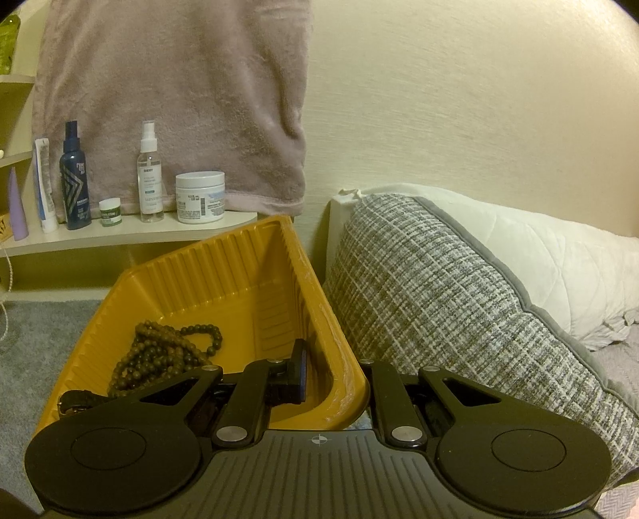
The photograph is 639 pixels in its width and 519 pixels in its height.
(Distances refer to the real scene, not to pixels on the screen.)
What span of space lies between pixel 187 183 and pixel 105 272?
22.3 centimetres

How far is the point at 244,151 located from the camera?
0.36 m

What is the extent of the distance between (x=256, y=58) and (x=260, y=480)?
16.16 inches

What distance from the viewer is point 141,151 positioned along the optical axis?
295mm

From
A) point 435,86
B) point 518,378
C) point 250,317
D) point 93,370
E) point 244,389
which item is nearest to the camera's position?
point 244,389

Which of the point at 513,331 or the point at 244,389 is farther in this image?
the point at 513,331

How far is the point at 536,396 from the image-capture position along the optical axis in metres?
0.13

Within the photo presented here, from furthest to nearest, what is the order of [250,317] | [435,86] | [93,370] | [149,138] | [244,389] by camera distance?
[435,86]
[149,138]
[250,317]
[93,370]
[244,389]

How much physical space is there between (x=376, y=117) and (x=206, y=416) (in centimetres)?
46.7

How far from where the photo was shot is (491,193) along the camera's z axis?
52.9 cm

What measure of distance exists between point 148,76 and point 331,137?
0.933ft

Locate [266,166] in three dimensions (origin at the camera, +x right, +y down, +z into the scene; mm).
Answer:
(-70, -143, 371)

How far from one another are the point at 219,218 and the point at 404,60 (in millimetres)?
384

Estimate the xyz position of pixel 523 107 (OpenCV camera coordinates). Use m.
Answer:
(0.438, -0.362, 0.455)

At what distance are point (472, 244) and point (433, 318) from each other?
0.08m

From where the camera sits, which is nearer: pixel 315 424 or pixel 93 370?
pixel 315 424

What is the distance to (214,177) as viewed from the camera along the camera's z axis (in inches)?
12.44

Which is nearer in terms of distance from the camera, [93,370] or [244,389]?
[244,389]

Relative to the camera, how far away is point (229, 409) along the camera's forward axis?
6.4cm

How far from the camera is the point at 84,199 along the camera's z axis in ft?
0.99

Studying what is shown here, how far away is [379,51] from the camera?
366mm

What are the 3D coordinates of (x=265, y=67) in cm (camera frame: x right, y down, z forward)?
(-6.9, -26.4, 30.9)

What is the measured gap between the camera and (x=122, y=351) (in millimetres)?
211
